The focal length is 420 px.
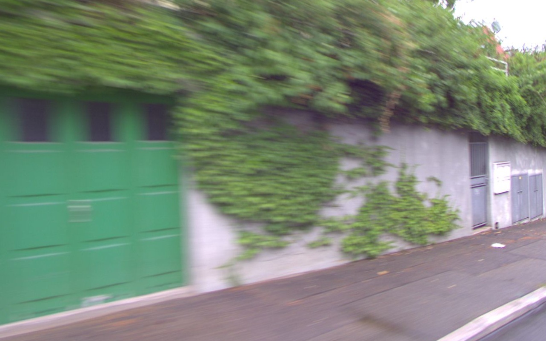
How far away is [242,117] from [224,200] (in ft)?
3.10

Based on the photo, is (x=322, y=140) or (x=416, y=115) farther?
(x=416, y=115)

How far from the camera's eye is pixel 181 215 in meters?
5.01

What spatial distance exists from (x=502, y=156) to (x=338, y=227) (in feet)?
20.7

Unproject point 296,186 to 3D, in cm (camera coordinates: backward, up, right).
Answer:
(-553, -21, 31)

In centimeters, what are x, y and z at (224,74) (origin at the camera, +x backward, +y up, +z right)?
(-493, 107, -56)

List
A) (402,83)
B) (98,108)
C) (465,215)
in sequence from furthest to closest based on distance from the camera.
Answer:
(465,215) → (402,83) → (98,108)

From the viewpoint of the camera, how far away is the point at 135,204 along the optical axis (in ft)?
15.4

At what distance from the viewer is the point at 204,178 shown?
4838 mm

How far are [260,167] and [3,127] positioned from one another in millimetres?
2635

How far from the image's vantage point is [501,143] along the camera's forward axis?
10120 millimetres

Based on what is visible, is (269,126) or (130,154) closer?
(130,154)

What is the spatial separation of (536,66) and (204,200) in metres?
10.5

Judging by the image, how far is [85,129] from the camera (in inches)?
174

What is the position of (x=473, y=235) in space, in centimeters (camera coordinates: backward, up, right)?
(-860, -131, 420)

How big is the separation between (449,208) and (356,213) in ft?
9.18

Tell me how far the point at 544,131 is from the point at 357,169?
26.9 ft

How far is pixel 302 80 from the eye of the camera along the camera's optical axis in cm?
479

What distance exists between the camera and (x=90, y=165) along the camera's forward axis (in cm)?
440

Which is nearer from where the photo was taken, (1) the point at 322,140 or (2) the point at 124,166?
(2) the point at 124,166

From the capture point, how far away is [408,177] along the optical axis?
7.31 meters

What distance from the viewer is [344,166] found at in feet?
20.6

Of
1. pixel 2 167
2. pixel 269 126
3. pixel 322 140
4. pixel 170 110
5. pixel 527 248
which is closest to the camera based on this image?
pixel 2 167
